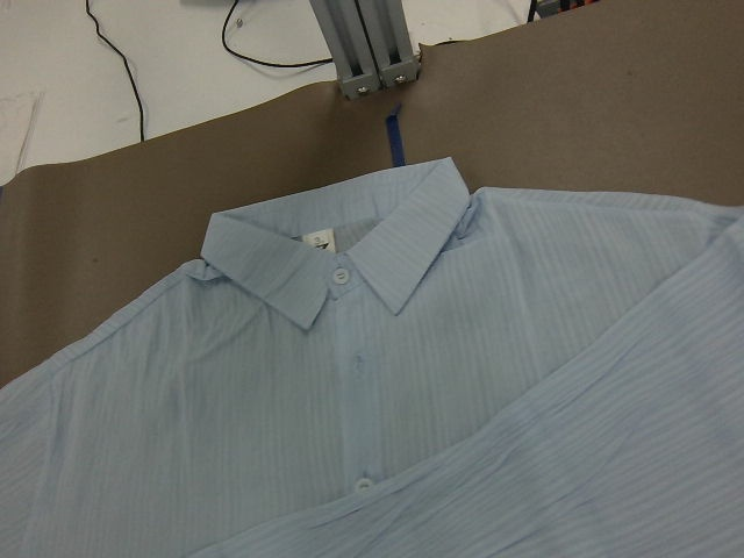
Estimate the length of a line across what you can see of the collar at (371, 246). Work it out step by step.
Actual size ≈ 17.7 cm
Endpoints: (235, 282), (456, 225)
Size in pixels = √((456 − 235)² + (282 − 225)²) = 228 px
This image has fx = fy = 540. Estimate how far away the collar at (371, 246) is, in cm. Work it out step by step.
Distance = focal length × actual size ÷ size in pixels = 540 × 17.7 ÷ 228 = 41.9 cm
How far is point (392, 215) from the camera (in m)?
0.41
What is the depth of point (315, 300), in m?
0.40
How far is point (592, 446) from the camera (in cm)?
32.0
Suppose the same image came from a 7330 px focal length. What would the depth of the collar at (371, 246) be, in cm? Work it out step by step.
Distance = focal length × actual size ÷ size in pixels = 7330 × 17.7 ÷ 228 = 569.0 cm
